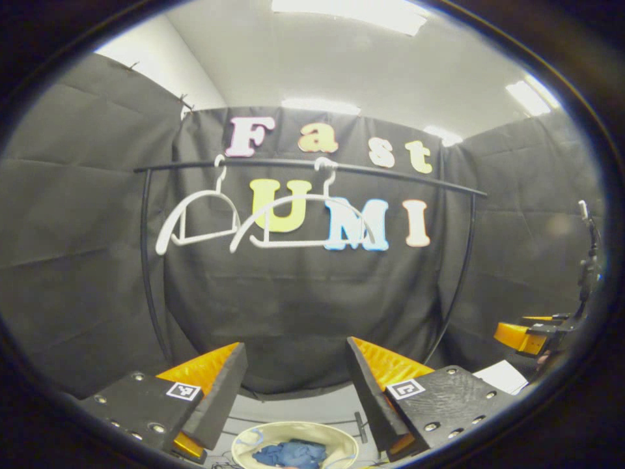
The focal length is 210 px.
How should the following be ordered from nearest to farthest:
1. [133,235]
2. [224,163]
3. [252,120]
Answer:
[224,163] → [133,235] → [252,120]

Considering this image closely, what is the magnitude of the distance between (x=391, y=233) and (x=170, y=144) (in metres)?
1.474

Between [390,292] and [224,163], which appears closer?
[224,163]

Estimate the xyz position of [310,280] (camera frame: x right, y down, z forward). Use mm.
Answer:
(-6, 264, 1031)

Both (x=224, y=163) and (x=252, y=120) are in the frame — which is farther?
(x=252, y=120)

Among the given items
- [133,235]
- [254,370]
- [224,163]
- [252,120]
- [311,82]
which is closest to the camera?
[224,163]

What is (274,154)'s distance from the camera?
1.121 meters

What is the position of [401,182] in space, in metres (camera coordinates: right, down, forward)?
(0.544, -0.359, 1.145)

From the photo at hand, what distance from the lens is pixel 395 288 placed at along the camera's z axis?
3.565ft

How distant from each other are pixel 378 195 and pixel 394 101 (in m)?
2.460

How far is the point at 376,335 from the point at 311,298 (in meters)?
0.500

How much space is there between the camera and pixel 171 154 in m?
0.976

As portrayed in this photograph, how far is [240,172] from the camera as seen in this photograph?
1095 millimetres

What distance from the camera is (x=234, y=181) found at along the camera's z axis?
1.082 meters

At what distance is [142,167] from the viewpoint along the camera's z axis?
14.90 inches

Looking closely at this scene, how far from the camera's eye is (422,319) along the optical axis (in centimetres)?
111.3

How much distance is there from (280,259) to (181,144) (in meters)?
1.009

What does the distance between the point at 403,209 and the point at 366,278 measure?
50.1 cm

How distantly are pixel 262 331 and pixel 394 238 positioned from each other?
2.986 ft

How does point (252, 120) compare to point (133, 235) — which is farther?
point (252, 120)

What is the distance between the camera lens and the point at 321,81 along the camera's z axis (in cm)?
209.1

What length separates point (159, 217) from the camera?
88.8cm

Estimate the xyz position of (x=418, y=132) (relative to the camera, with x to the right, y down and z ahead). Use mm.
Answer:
(805, -847, 1210)
